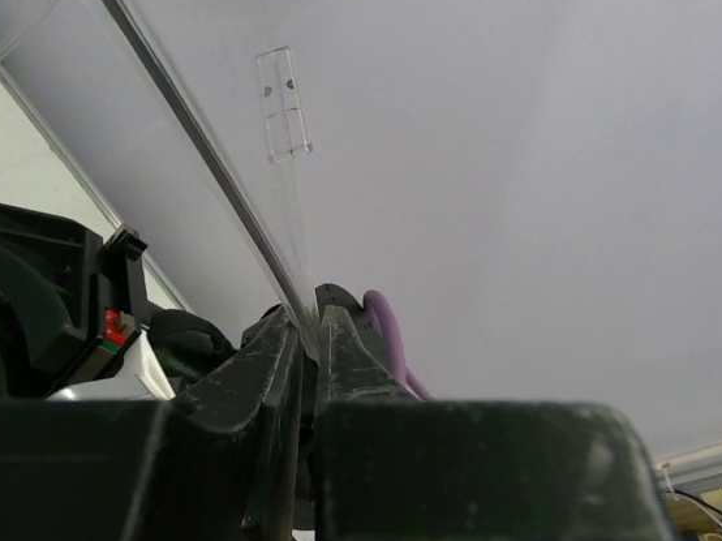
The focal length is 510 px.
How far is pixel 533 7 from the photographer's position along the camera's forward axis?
1.768ft

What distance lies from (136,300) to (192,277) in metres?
0.54

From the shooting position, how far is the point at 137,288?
23.8 centimetres

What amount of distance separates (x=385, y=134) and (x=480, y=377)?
1.240 ft

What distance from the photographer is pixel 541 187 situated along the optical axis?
0.63 m

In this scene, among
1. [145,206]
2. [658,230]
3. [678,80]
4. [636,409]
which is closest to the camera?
[678,80]

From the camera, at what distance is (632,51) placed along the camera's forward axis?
0.55m

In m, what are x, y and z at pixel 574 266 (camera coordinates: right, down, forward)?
(0.271, -0.005, 0.666)

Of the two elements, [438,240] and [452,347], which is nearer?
[438,240]

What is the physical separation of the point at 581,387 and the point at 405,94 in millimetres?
480

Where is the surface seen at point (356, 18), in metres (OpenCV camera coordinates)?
(-0.005, -0.283, 0.568)

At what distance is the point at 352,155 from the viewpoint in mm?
638

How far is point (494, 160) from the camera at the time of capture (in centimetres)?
61.9

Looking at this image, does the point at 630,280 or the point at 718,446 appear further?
the point at 718,446

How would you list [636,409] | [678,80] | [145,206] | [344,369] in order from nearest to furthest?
[344,369] → [678,80] → [145,206] → [636,409]

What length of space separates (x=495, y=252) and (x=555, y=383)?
0.746ft

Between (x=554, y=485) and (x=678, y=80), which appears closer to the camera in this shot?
(x=554, y=485)

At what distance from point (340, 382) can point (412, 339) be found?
0.67 m

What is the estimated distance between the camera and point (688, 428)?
75.4cm

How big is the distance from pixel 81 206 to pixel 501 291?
21.69 inches

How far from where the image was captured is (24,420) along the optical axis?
1.28 inches

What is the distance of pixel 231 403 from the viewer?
0.254 ft

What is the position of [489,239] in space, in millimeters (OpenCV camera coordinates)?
(164, -40, 664)
